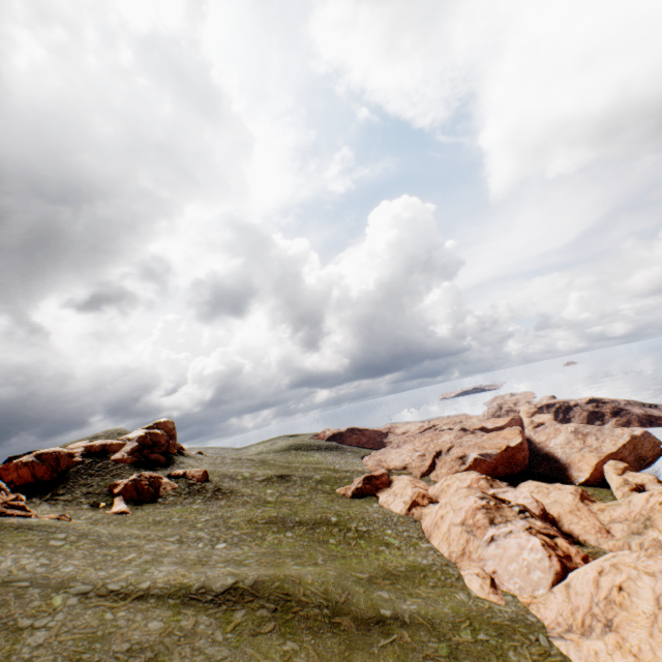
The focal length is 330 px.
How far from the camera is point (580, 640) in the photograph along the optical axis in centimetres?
2123

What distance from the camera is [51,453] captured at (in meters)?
46.6

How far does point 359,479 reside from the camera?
60.3 metres

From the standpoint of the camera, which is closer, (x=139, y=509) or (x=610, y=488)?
(x=139, y=509)

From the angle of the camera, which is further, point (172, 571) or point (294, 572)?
point (294, 572)

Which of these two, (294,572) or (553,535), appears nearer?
(294,572)

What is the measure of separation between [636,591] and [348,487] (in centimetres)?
4146

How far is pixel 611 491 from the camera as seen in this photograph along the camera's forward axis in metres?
62.2

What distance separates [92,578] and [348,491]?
139 feet

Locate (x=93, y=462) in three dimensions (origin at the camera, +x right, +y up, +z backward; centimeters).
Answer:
(-3525, -1959, -4916)

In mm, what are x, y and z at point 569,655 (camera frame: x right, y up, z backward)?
(14980, -20374, -20797)

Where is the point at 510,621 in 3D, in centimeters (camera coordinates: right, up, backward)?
(1295, -2094, -2389)

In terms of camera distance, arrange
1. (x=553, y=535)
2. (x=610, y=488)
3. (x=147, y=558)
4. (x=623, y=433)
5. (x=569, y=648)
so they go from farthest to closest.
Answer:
(x=623, y=433) > (x=610, y=488) > (x=553, y=535) > (x=147, y=558) > (x=569, y=648)

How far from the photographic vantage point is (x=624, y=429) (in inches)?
3000

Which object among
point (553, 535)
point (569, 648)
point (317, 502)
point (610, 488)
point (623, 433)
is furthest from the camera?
point (623, 433)

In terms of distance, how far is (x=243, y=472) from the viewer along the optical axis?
199 ft

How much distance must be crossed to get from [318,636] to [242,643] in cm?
451

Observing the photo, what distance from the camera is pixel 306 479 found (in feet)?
205

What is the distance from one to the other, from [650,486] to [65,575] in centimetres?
8174

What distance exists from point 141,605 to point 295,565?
13404mm

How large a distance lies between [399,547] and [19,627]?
104 feet

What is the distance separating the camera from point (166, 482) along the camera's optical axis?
47.7 metres

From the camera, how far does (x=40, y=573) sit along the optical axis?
20.5 meters
